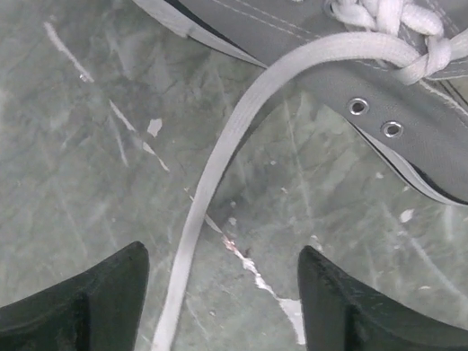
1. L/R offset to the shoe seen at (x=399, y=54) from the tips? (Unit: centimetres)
right: 5.9 centimetres
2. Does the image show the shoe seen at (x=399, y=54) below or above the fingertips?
above
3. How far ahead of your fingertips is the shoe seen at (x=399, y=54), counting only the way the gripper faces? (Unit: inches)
approximately 1.6 inches
